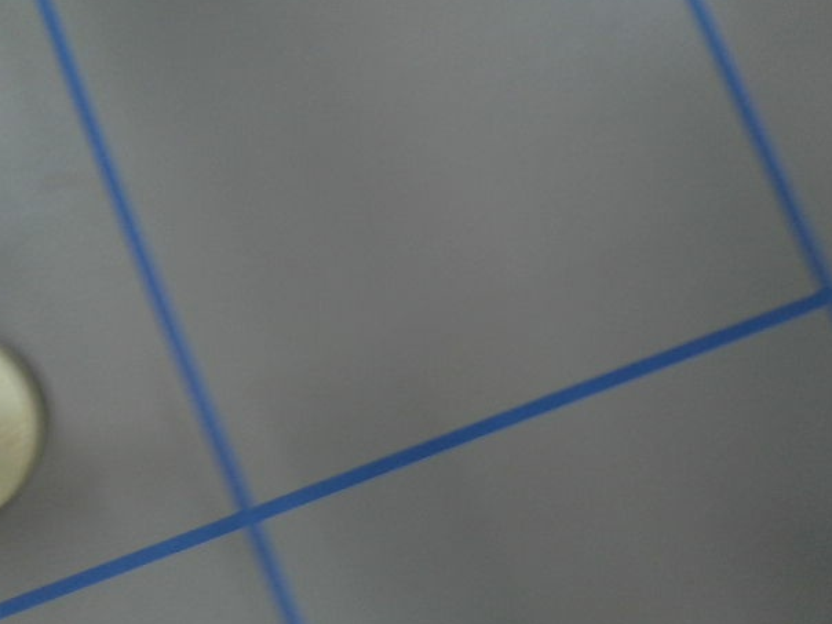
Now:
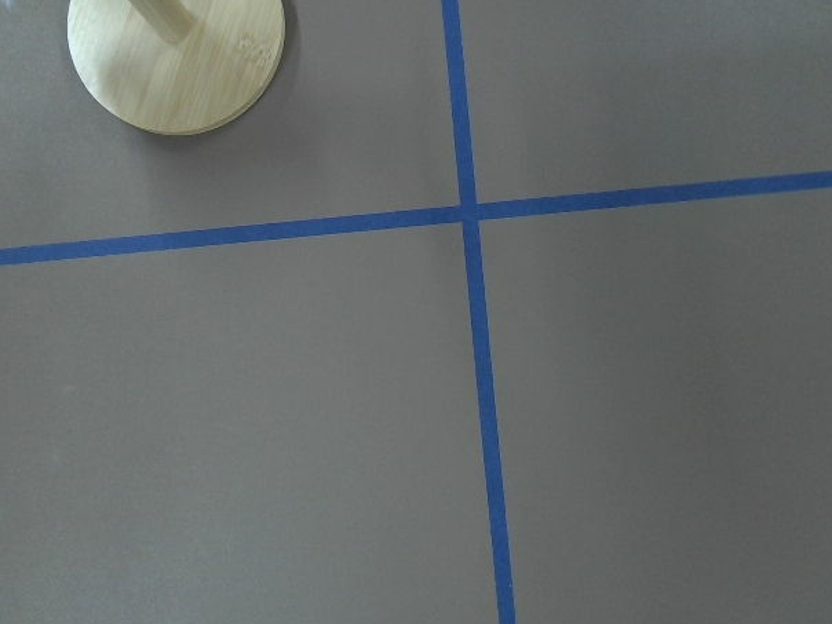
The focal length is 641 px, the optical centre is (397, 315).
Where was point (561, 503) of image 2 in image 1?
out of view
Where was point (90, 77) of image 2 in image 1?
out of view
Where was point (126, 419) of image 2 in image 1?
out of view
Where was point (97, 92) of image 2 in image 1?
out of view
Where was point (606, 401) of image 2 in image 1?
out of view
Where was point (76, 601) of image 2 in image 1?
out of view
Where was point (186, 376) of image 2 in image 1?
out of view
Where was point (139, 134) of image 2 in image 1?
out of view
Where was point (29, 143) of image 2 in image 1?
out of view
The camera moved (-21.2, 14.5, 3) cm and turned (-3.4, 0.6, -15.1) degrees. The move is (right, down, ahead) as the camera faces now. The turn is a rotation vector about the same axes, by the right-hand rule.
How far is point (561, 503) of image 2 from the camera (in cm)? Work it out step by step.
In image 1: out of view, so can't triangulate
Estimated depth ≈ 38.4 cm
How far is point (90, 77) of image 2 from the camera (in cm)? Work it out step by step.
In image 1: out of view, so can't triangulate
Estimated depth ≈ 37.5 cm
